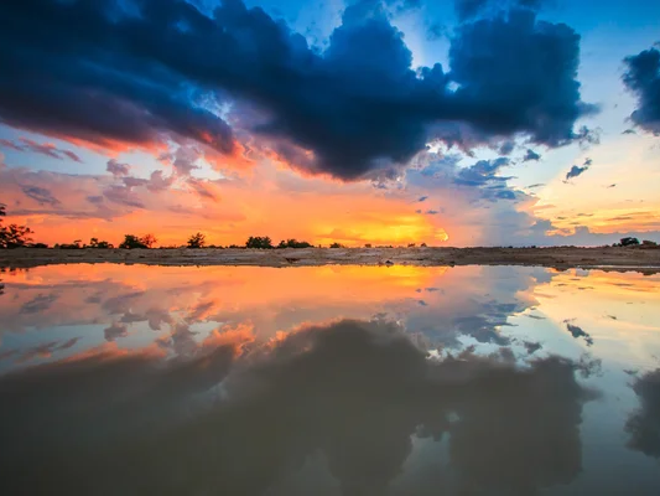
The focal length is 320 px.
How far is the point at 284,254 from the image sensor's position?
94.7 ft

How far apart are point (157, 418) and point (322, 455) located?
1470 mm

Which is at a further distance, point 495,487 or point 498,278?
point 498,278

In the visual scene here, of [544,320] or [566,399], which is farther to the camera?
[544,320]

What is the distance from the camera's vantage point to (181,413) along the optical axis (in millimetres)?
2751

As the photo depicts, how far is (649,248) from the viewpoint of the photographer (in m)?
25.3

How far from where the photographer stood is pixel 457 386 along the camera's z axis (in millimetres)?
3194

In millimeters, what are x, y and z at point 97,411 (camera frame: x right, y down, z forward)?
(-2016, 1420, 2830)

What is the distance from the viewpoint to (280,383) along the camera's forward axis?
10.8 ft

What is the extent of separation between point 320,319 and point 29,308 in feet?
21.4

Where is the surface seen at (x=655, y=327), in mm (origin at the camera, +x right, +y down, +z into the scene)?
(5562, 1375, 5238)

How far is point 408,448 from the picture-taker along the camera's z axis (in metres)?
2.24

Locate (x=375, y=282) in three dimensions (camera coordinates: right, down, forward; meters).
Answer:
(1.76, 1.32, 12.03)

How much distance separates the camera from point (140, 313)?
260 inches

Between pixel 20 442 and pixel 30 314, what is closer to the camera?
pixel 20 442

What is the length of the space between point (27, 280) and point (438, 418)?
16.1m

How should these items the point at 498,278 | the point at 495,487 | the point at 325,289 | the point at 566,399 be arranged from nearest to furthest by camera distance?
1. the point at 495,487
2. the point at 566,399
3. the point at 325,289
4. the point at 498,278

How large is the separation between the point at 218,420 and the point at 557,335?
16.4ft

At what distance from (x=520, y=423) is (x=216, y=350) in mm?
3580

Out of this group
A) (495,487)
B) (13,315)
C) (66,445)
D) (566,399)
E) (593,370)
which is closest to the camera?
(495,487)

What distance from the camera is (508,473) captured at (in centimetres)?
196

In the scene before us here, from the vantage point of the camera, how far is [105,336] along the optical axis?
507cm

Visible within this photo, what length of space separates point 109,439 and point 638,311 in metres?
8.81
